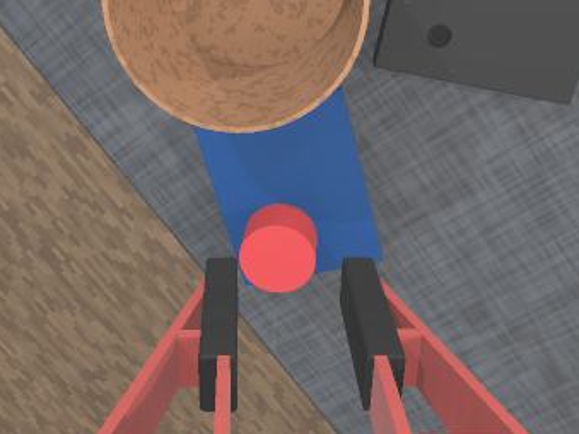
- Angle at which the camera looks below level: 63°
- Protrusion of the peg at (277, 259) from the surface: 2 centimetres
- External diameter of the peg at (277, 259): 3 centimetres
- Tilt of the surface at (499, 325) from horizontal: 0°
